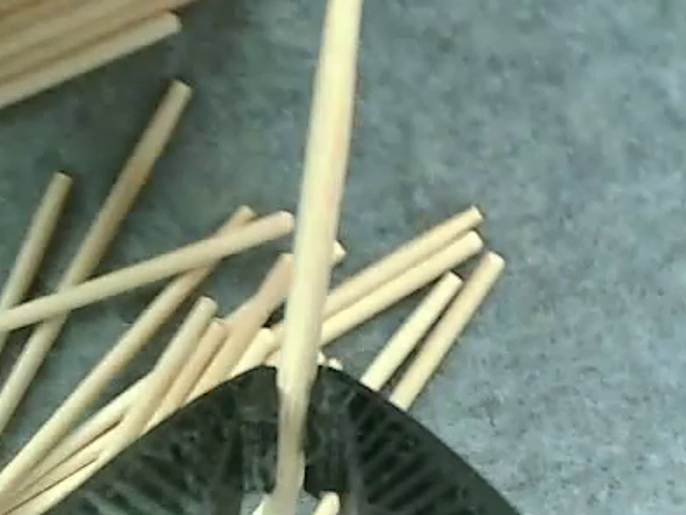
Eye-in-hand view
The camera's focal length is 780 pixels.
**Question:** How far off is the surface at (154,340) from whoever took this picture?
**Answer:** 9.0 inches

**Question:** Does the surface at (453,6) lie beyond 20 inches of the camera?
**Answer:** no

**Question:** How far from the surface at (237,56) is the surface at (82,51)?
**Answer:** 1.7 inches

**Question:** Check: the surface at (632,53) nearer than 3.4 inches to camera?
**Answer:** no

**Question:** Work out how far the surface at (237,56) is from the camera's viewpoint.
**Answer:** 8.3 inches

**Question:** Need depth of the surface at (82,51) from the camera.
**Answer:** 8.3 inches

